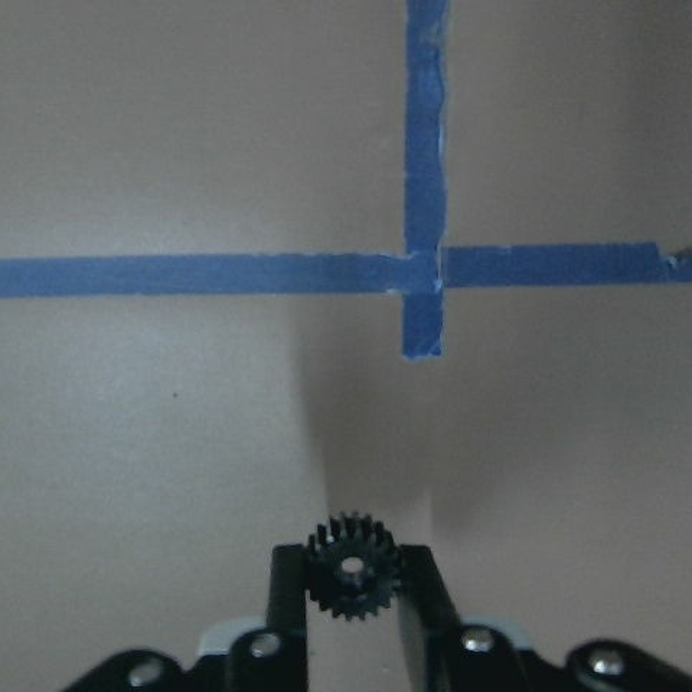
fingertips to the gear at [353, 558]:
1.5 centimeters
